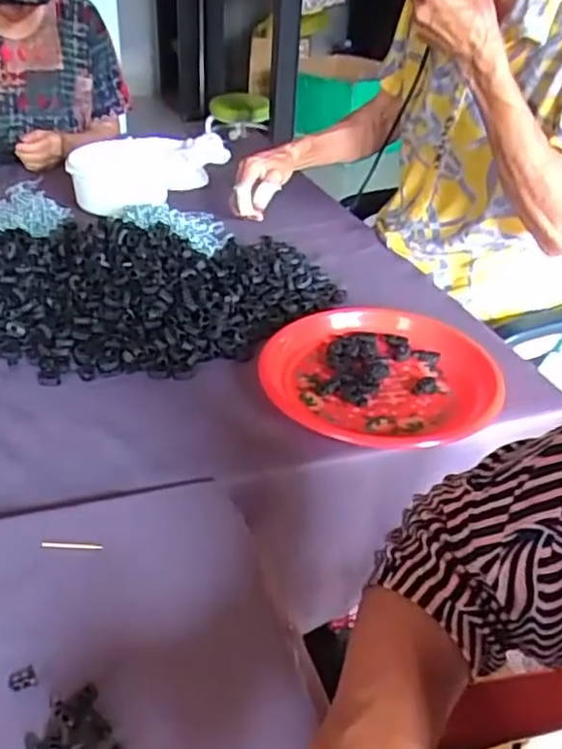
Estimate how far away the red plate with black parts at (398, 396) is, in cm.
68.4
